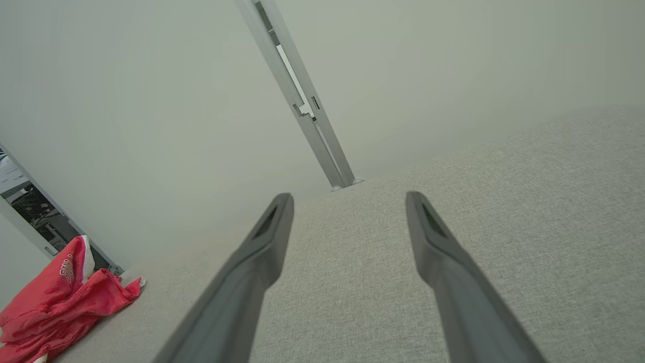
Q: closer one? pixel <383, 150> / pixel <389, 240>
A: pixel <389, 240>
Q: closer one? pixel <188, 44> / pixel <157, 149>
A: pixel <188, 44>
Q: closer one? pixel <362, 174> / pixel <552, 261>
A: pixel <552, 261>
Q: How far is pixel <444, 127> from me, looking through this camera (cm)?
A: 71.2 centimeters
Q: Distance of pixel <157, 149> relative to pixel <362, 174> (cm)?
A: 61.7 centimeters
